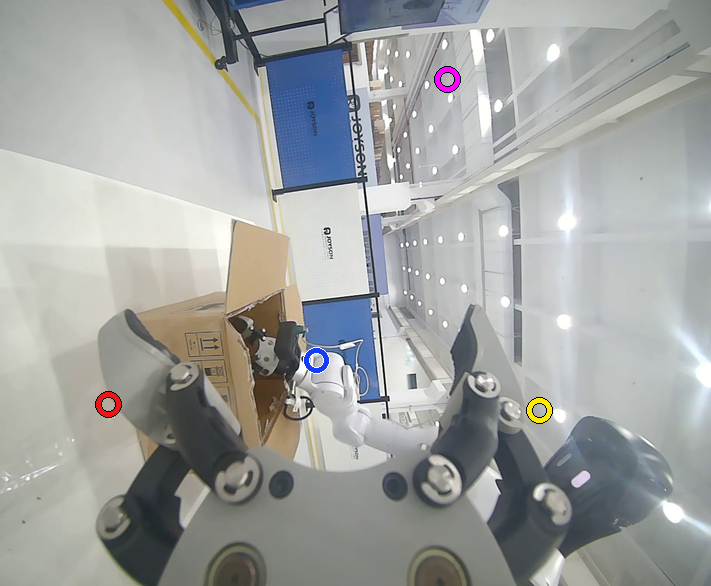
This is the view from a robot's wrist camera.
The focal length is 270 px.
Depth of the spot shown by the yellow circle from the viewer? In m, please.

Roughly 4.28 m.

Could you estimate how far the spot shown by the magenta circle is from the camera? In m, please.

Roughly 4.99 m.

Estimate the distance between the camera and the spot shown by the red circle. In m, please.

Roughly 0.33 m.

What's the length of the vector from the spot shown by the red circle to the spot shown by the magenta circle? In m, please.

Roughly 6.86 m.

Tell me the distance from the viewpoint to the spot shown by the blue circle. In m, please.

Roughly 0.59 m.

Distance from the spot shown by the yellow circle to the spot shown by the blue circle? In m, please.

Roughly 5.30 m.

